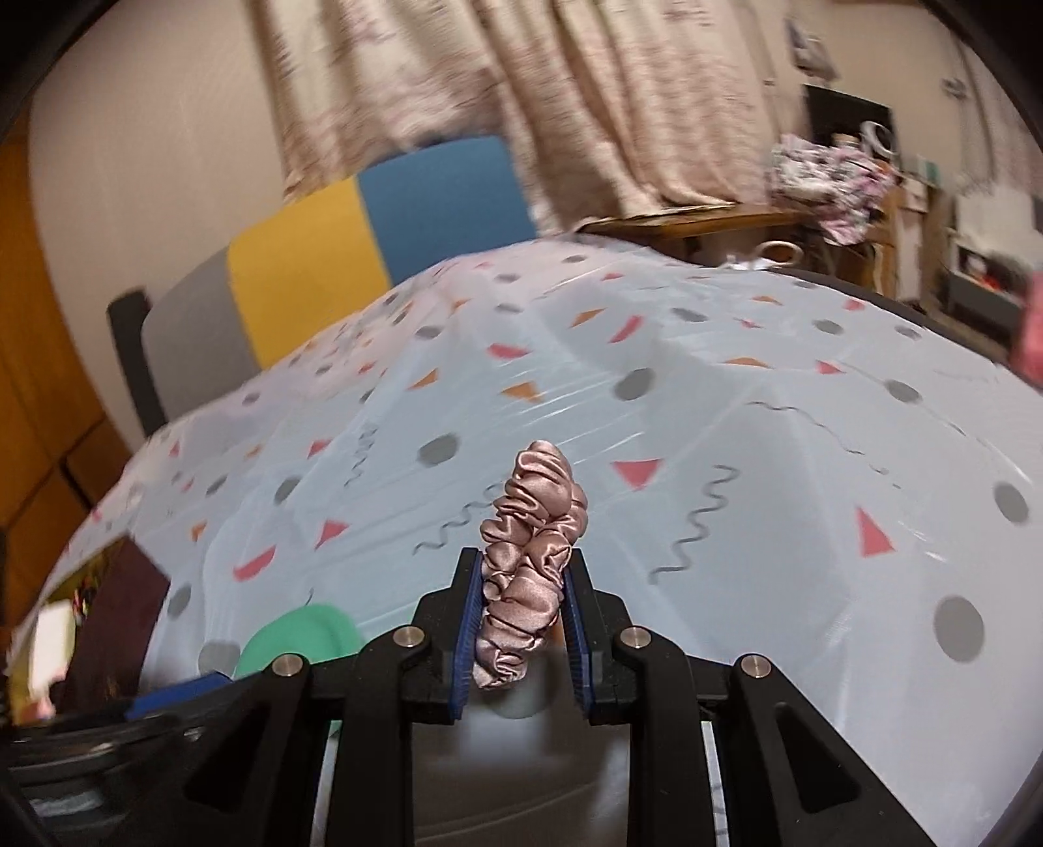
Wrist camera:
Question: Measure the width of the dusty pink satin scrunchie located at (528, 554) from the image. Give it in centimeters. No need to be exact.
Answer: 2cm

Question: How far does the dusty pink satin scrunchie located at (528, 554) lie from the point of view of this shot?
[A] 5cm
[B] 7cm
[C] 16cm
[D] 11cm
Answer: D

